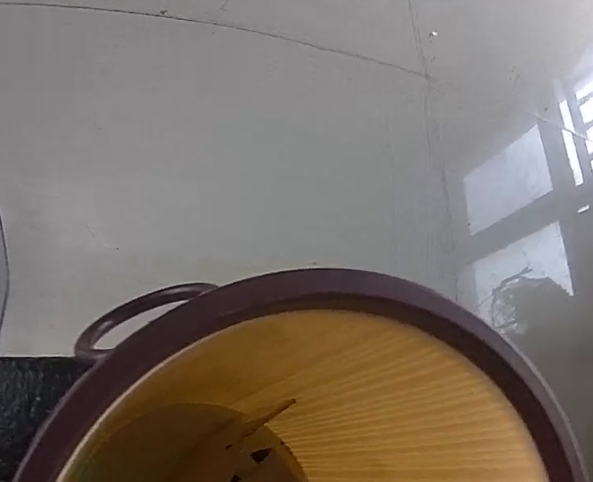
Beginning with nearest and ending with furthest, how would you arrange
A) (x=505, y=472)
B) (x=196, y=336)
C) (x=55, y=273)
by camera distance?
(x=196, y=336) < (x=505, y=472) < (x=55, y=273)

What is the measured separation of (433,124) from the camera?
0.992 m

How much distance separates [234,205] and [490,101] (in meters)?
0.584

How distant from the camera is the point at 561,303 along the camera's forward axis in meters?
0.985

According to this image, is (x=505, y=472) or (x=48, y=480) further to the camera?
(x=505, y=472)

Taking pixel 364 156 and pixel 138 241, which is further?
pixel 364 156

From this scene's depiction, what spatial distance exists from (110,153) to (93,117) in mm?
61

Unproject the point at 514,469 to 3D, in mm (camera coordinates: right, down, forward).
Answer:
(103, 98, 246)

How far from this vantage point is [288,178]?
2.746 feet

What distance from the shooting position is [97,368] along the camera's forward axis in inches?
6.58

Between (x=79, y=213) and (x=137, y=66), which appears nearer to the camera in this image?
(x=79, y=213)

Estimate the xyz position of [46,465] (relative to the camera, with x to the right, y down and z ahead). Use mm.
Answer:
(-72, 63, 152)

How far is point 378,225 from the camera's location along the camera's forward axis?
0.870 metres

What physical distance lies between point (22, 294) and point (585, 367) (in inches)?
35.83

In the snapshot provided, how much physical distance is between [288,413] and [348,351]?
10.3cm

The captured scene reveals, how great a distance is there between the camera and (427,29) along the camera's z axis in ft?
3.557

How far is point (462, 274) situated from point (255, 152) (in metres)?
0.362

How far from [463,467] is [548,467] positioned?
0.052 m

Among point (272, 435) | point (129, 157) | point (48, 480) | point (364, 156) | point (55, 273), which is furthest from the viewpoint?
point (364, 156)

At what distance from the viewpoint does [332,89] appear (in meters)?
0.928

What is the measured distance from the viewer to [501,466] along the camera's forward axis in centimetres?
25.2

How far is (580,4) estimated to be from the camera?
56.07 inches

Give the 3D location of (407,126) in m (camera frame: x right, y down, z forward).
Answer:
(0.183, -0.192, 0.965)
